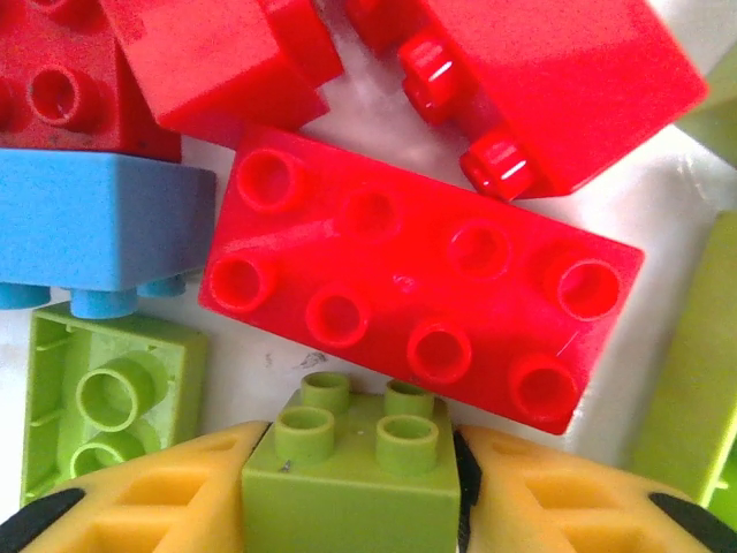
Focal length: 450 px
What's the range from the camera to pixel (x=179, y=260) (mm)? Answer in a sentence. The distance between the lens and pixel (x=179, y=260) is 79 mm.
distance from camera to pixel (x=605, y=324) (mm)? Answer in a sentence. Pixel (x=605, y=324) has a depth from the camera of 66 mm.
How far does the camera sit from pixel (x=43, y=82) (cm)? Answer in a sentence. Measured from the camera, pixel (x=43, y=82) is 6.9 cm away.
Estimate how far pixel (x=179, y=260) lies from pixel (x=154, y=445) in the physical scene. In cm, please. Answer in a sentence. As the crow flies, pixel (x=154, y=445) to pixel (x=179, y=260) is 4.1 cm.
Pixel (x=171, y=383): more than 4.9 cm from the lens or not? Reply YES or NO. YES
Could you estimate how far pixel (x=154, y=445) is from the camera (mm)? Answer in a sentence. The camera is separated from pixel (x=154, y=445) by 93 mm.
